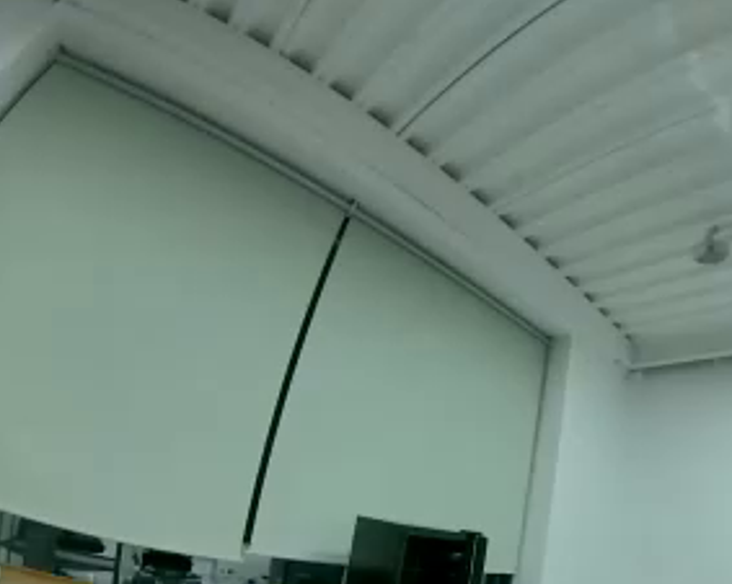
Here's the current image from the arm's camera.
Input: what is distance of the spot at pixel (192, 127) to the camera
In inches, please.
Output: 78.6 in
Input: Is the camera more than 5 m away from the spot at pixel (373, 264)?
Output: no
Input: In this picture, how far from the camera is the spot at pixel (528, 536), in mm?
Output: 2022 mm
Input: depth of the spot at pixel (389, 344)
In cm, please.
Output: 209.7 cm
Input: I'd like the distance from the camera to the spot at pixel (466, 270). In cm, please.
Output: 244.9 cm
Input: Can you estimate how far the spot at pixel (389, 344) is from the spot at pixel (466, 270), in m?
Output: 0.738 m
